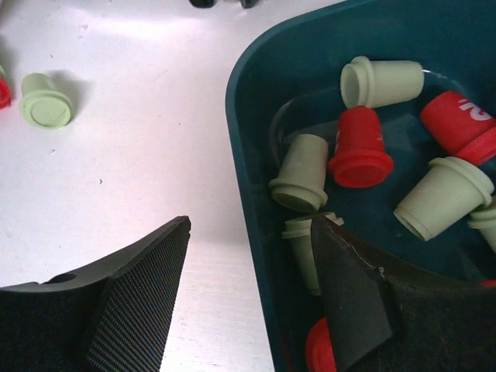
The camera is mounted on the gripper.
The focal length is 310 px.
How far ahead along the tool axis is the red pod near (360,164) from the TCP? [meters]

About 0.039 meters

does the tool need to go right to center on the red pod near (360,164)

Yep

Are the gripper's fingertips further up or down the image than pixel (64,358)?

Up

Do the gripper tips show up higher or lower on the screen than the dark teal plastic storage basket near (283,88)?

Lower

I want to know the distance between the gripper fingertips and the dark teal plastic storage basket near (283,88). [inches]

About 4.2 inches

